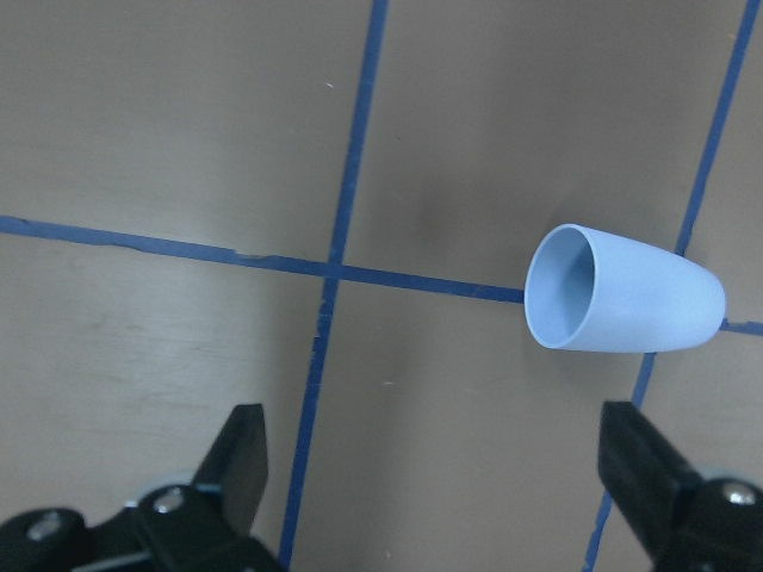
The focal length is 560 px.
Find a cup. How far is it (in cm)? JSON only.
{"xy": [602, 291], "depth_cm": 31.1}
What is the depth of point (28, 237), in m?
0.336
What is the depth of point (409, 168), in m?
0.357
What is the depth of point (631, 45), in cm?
35.9
